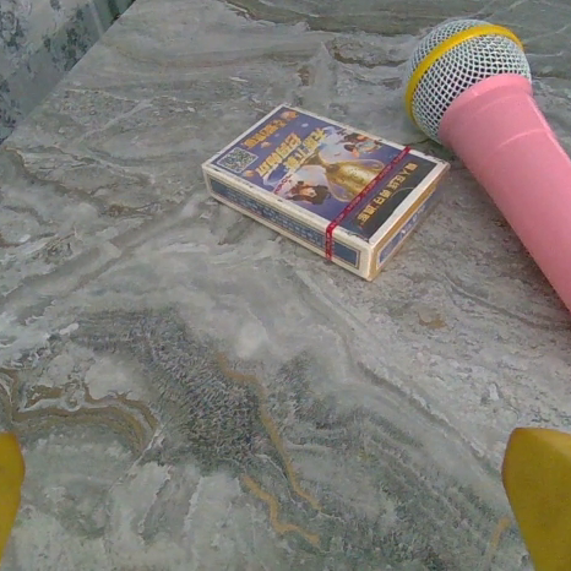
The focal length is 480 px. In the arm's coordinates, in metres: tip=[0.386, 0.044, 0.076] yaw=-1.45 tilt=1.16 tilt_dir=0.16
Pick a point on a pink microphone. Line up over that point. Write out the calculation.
Pink microphone: at (540, 179)
Spot straight below the gripper: (277, 534)
Error right in the picture ≈ 0.098 m
Error up in the picture ≈ 0.103 m
Picture right, in the arm's axes = (cos(yaw), sin(yaw)) = (cos(-1.45), sin(-1.45)) = (0.121, -0.993)
Picture up, in the arm's axes = (-sin(yaw), cos(yaw)) = (0.993, 0.121)
Move = error right × picture right + error up × picture up = 0.098 × (0.121, -0.993) + 0.103 × (0.993, 0.121) = (0.114, -0.085) m
New position = tip + move = (0.386, 0.044) + (0.114, -0.085) = (0.500, -0.041) m
Length of the move = √(0.114² + (-0.085)²) = 0.142 m
Lined up to begin with (within 0.02 m)? 0.142 ≥ 0.02, so no
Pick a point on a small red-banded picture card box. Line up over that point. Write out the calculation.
Small red-banded picture card box: at (326, 185)
Spot straight below the gripper: (277, 534)
Error right in the picture ≈ 0.024 m
Error up in the picture ≈ 0.124 m
Picture right, in the arm's axes = (cos(yaw), sin(yaw)) = (cos(-1.45), sin(-1.45)) = (0.121, -0.993)
Picture up, in the arm's axes = (-sin(yaw), cos(yaw)) = (0.993, 0.121)
Move = error right × picture right + error up × picture up = 0.024 × (0.121, -0.993) + 0.124 × (0.993, 0.121) = (0.126, -0.009) m
New position = tip + move = (0.386, 0.044) + (0.126, -0.009) = (0.512, 0.035) m
Length of the move = √(0.126² + (-0.009)²) = 0.126 m
Lined up to begin with (within 0.02 m)? 0.126 ≥ 0.02, so no
